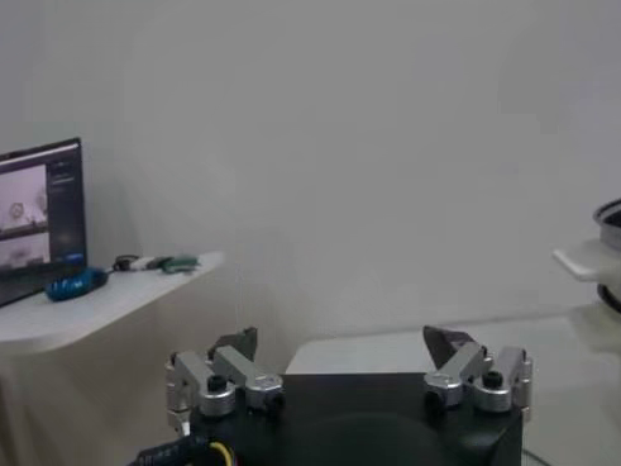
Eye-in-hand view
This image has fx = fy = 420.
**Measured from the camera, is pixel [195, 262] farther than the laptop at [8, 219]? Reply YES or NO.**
NO

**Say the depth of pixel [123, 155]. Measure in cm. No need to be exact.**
83 cm

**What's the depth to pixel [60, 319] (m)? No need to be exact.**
0.43 m

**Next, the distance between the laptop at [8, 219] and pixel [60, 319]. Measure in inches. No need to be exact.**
19 in

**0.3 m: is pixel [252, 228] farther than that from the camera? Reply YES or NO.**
YES

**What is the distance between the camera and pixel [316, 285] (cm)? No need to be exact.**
78 cm

